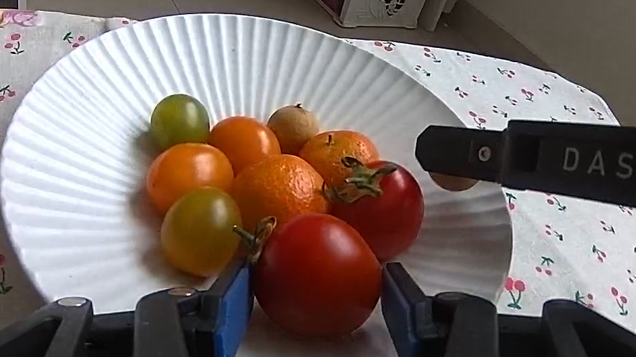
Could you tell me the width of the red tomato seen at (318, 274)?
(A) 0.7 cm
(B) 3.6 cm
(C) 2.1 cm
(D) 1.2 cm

(B) 3.6 cm

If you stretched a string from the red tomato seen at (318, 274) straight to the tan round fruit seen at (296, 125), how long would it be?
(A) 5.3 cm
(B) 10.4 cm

(B) 10.4 cm

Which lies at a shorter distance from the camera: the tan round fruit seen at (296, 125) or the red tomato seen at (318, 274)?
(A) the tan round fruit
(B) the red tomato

(B) the red tomato

